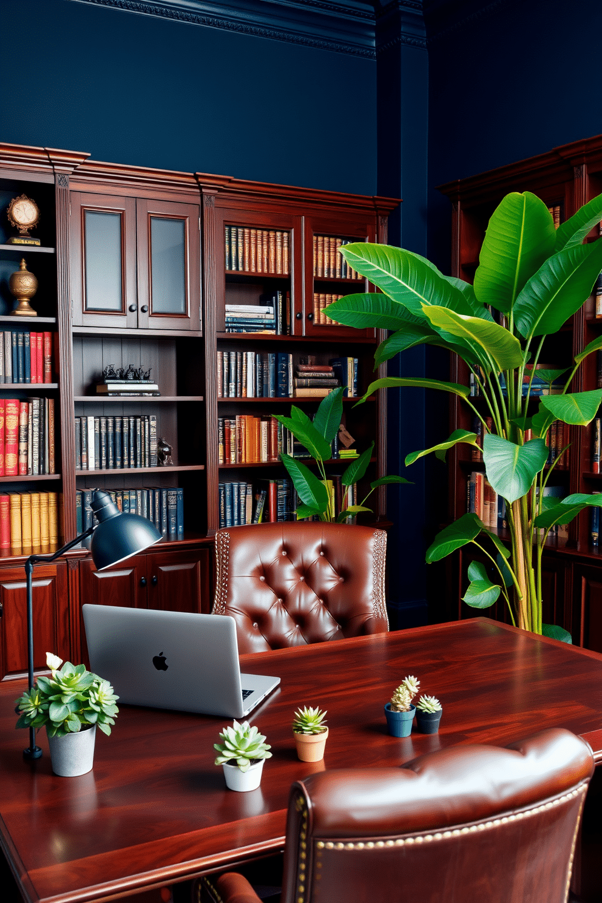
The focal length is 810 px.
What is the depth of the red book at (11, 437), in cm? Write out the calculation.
Opposite edges: (11, 399), (11, 475)
Actual size ~ 32.2 cm
Apparent size = 475 - 399 = 76 px
Distance = focal length * actual size / apparent size = 810 * 32.2 / 76 = 343.2 cm
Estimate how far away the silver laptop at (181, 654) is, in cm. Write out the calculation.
Opposite edges: (89, 662), (279, 678)
Actual size ~ 37.3 cm
Apparent size = sqrt((279 - 89)**2 + (678 - 662)**2) = 191 px
Distance = focal length * actual size / apparent size = 810 * 37.3 / 191 = 158.2 cm
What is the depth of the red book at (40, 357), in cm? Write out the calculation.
Opposite edges: (39, 332), (40, 383)
Actual size ~ 21.7 cm
Apparent size = sqrt((40 - 39)**2 + (383 - 332)**2) = 51 px
Distance = focal length * actual size / apparent size = 810 * 21.7 / 51 = 344.6 cm
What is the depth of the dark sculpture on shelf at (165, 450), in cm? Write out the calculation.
Opposite edges: (161, 438), (162, 466)
Actual size ~ 13.2 cm
Apparent size = sqrt((162 - 161)**2 + (466 - 438)**2) = 28 px
Distance = focal length * actual size / apparent size = 810 * 13.2 / 28 = 381.9 cm
